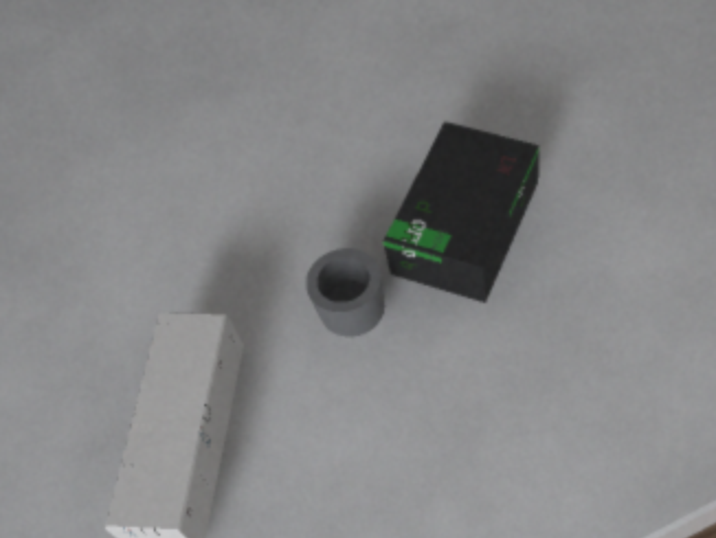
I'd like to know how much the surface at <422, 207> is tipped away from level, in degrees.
0

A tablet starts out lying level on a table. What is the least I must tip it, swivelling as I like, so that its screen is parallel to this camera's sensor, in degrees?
35

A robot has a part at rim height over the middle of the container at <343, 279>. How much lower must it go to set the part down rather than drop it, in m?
0.017

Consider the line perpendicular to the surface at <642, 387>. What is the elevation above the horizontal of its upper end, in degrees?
90

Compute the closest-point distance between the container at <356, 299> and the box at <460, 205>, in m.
0.007

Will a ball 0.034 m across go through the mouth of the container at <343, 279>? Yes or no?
no

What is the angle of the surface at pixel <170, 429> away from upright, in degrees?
90

